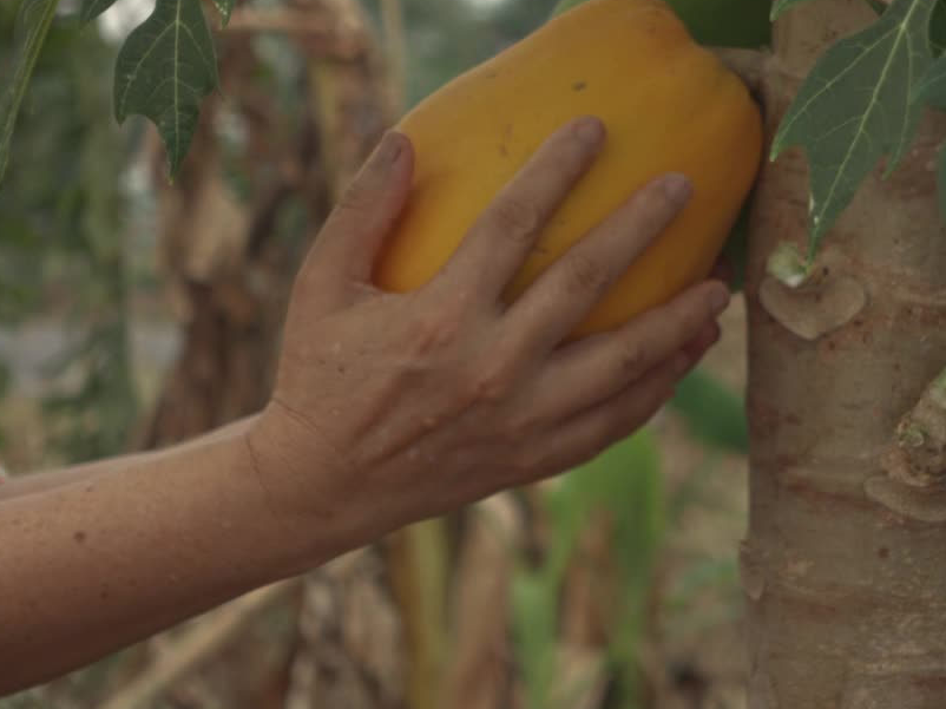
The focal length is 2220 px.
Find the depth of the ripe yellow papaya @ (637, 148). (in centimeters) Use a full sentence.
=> From the viewpoint of this photo, the ripe yellow papaya @ (637, 148) is 87.7 cm away.
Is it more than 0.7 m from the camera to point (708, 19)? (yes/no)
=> Yes
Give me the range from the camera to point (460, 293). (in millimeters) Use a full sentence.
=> In camera coordinates, point (460, 293) has a depth of 841 mm.
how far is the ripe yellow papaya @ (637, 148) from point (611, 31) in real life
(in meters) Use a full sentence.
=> A straight line from point (611, 31) to the ripe yellow papaya @ (637, 148) would be 0.052 m long.
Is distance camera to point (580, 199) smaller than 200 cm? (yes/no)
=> Yes
